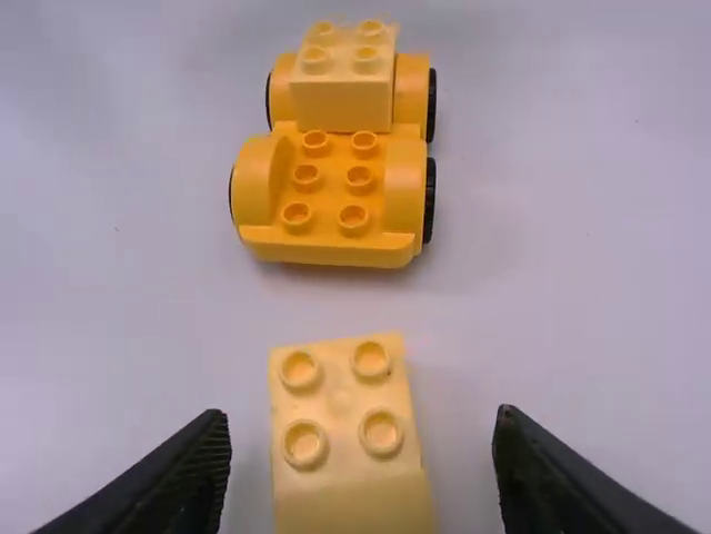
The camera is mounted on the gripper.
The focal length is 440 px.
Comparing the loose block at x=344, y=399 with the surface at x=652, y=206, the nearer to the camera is the loose block at x=344, y=399.
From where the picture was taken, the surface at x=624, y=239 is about 142 millimeters away.
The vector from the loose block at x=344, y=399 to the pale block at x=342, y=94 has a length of 93 millimeters.
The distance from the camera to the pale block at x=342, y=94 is 136 millimeters.
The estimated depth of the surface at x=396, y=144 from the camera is 129 millimeters.
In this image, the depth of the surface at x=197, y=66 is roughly 218 millimeters.
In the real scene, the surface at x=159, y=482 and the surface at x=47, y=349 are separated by 96 millimeters, point to point.
